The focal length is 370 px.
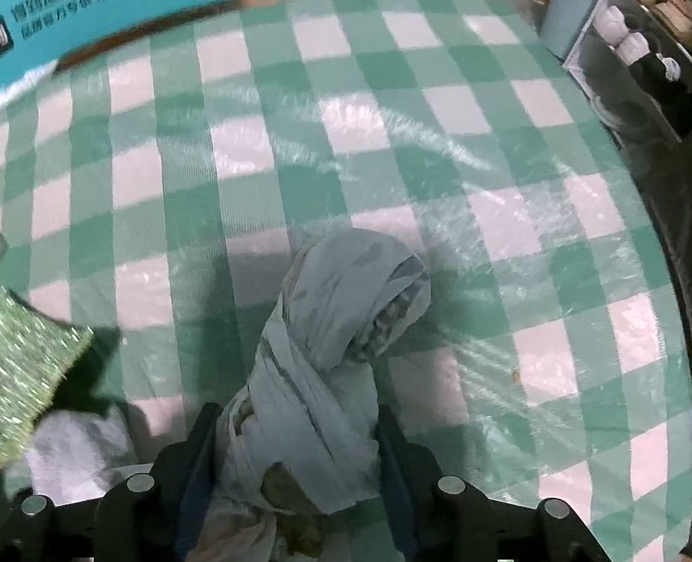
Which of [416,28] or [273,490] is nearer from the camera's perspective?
[273,490]

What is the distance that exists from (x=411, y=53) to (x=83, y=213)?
21.2 centimetres

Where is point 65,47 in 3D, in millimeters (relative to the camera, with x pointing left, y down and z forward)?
(288, -273, 257)

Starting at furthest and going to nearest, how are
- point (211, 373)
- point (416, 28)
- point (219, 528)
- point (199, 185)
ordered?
1. point (416, 28)
2. point (199, 185)
3. point (211, 373)
4. point (219, 528)

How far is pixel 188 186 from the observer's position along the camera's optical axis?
0.562ft

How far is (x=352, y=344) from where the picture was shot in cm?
10.4

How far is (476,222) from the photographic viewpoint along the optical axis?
6.74 inches

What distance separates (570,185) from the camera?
0.172m

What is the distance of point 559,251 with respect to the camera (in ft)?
0.539

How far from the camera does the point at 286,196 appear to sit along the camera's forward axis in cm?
17.3

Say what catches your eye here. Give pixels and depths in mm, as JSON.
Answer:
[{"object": "twisted grey cloth", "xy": [324, 366], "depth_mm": 101}]

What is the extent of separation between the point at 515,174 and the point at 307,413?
0.159 meters

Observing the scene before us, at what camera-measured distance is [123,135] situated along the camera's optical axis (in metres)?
0.174

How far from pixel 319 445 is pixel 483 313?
100 mm

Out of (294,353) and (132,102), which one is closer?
(294,353)

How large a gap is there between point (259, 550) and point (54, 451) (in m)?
0.081

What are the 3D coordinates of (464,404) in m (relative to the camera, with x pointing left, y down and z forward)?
(-0.051, 0.051, 0.146)

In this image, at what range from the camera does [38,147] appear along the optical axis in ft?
0.548
